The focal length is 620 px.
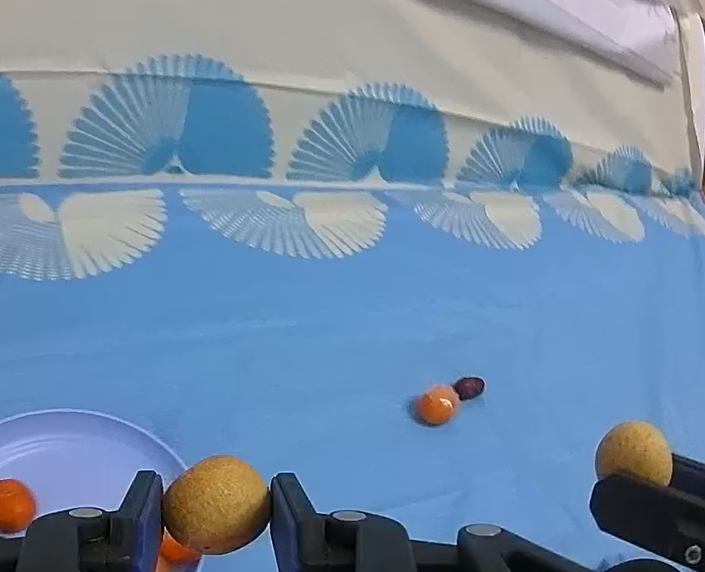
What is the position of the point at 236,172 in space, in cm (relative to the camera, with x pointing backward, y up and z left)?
(-79.2, 15.0, 14.8)

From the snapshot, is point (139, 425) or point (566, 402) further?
point (566, 402)

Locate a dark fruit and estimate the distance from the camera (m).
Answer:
[471, 387], 0.599 m

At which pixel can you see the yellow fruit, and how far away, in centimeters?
[218,503], 12.8 centimeters

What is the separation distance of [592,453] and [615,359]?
18.3cm

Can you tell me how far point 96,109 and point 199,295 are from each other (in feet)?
0.85

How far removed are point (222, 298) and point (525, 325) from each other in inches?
14.36

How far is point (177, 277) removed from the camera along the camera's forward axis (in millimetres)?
634

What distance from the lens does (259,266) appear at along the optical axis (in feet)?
2.25

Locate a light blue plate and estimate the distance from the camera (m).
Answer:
[73,439], 0.426 m

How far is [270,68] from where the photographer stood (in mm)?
750

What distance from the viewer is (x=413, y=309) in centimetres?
70.0

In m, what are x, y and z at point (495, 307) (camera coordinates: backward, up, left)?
(-0.751, -0.024, -0.178)

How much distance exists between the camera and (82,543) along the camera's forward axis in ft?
0.30

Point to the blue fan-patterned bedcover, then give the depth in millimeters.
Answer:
[322,332], 627 millimeters

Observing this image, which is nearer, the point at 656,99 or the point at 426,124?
the point at 426,124

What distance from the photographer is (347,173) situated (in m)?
0.88

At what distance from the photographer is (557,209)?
3.402ft

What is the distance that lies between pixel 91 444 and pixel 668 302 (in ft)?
2.81

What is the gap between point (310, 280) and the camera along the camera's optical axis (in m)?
0.69

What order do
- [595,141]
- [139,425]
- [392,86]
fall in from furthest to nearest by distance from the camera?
[595,141] → [392,86] → [139,425]
